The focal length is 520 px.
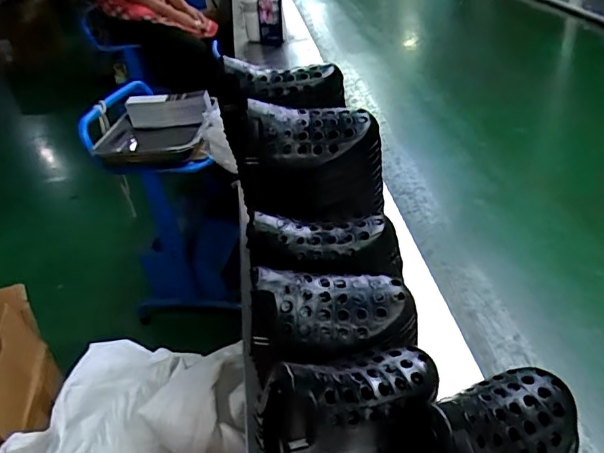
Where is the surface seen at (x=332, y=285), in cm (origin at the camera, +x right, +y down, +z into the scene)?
(2.8, 5.4, 46.4)

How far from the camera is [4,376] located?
3.244 feet

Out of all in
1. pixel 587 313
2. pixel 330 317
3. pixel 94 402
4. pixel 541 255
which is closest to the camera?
pixel 330 317

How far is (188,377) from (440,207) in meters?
0.443

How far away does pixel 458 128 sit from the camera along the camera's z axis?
40.24 inches

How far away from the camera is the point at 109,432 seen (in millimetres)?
728

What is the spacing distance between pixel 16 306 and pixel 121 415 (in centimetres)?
55.2

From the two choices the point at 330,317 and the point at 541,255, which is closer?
the point at 330,317

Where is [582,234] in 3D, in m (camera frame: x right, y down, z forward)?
(0.392, 0.011, 0.709)

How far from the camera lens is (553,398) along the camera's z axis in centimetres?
38.2

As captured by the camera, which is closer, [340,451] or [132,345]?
[340,451]

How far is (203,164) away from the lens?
128.5 centimetres

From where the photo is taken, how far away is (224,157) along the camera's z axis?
92.3cm

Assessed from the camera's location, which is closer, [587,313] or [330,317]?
[330,317]

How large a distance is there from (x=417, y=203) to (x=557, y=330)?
11.90 inches

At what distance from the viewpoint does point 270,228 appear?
1.616ft

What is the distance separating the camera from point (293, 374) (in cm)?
34.4

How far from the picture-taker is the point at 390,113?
1.127m

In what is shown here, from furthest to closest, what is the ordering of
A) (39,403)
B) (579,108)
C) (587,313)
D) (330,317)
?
(579,108), (39,403), (587,313), (330,317)

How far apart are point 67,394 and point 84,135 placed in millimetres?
709

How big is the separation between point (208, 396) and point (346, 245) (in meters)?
0.273

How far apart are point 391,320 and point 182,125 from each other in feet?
3.901

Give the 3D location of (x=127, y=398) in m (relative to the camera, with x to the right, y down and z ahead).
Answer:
(-0.250, 0.248, 0.749)
